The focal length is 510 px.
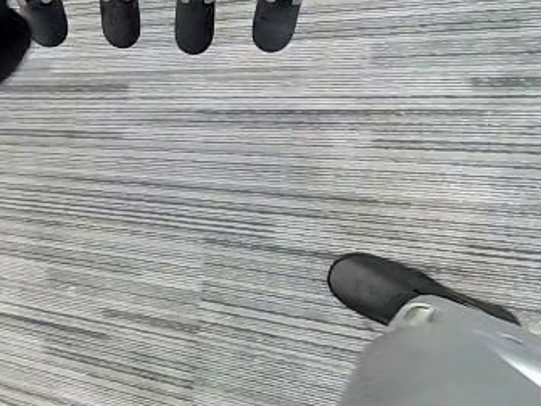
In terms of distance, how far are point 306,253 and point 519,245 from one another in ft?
0.65

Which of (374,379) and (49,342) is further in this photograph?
(49,342)

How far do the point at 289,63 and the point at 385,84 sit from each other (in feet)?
0.35

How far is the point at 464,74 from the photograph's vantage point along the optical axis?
1.880 feet

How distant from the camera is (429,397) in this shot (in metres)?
0.21

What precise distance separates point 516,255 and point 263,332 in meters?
0.27

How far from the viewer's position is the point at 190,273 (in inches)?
24.94

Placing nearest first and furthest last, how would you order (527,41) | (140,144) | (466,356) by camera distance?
(466,356)
(527,41)
(140,144)

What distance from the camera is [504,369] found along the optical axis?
239mm

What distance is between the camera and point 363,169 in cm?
59.2

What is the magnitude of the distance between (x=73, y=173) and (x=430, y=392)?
576 millimetres

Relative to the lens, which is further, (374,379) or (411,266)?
(411,266)

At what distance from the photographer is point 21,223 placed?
692 millimetres

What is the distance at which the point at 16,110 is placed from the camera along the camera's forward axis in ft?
2.29

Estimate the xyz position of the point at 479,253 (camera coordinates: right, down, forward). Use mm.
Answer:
(198, 48, 572)

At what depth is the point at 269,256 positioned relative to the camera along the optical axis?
0.61 metres

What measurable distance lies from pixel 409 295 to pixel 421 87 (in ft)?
0.70

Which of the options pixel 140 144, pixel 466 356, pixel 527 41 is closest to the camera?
pixel 466 356

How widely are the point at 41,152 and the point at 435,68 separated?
0.51 meters

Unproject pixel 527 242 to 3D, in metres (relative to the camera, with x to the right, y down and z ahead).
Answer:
(0.237, 0.035, 0.563)

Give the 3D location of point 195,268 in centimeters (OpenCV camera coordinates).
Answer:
(-9.2, 8.1, 63.3)

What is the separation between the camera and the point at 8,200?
698 millimetres

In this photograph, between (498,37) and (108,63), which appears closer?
(498,37)
